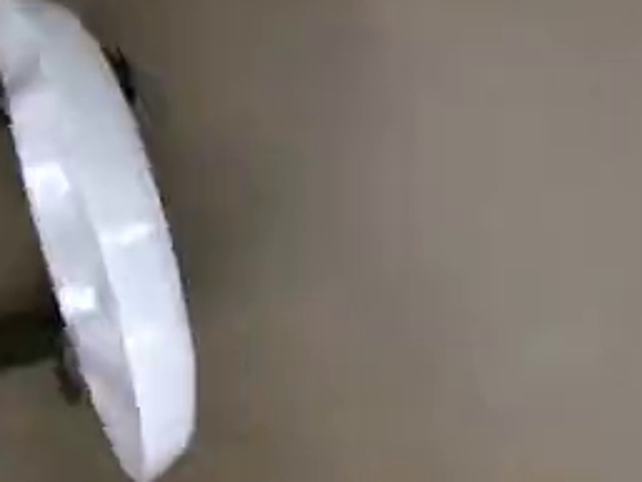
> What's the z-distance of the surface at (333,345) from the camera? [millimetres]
519 millimetres
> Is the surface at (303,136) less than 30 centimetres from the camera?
no
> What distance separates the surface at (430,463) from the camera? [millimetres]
547 millimetres
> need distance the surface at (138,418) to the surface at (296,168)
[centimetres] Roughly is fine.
20 centimetres
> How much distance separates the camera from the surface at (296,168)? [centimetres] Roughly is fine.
50 centimetres
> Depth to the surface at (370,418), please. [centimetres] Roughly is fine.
53 centimetres
